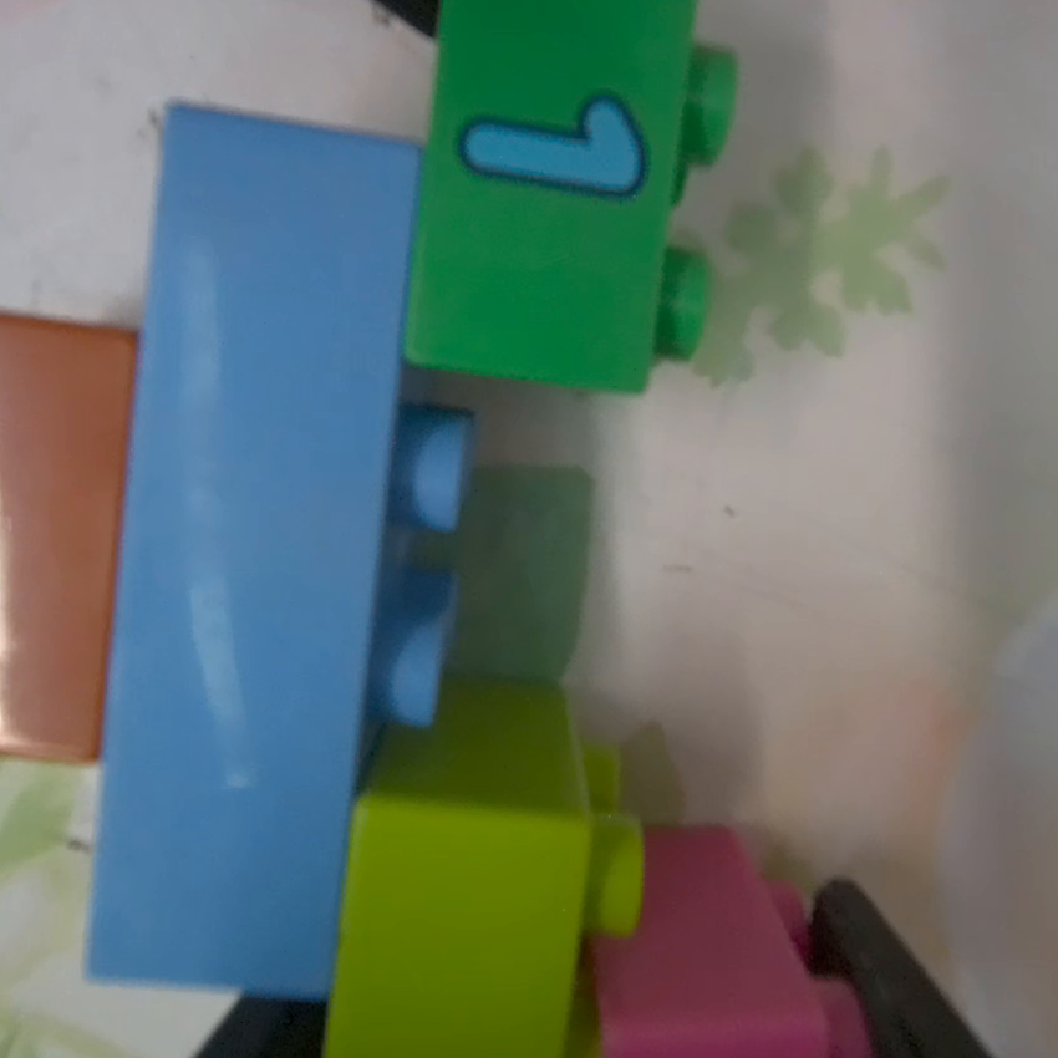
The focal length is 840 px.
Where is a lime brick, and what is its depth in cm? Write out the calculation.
Location: (462, 922)
Endpoints: (344, 905), (582, 935)
Apparent size = sqrt((582 - 344)**2 + (935 - 905)**2) = 240 px
Physical size ~ 2.0 cm
Distance from the camera = focal length * physical size / apparent size = 840 * 2.0 / 240 = 7.0 cm
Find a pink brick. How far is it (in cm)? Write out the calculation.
Location: (706, 998)
Endpoints: (594, 987), (828, 987)
Apparent size = 828 - 594 = 234 px
Physical size ~ 2.2 cm
Distance from the camera = focal length * physical size / apparent size = 840 * 2.2 / 234 = 7.9 cm
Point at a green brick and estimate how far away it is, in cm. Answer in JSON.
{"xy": [550, 148], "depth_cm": 6.7}
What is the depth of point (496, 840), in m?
0.069
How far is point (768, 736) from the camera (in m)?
0.103
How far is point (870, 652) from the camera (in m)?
0.104
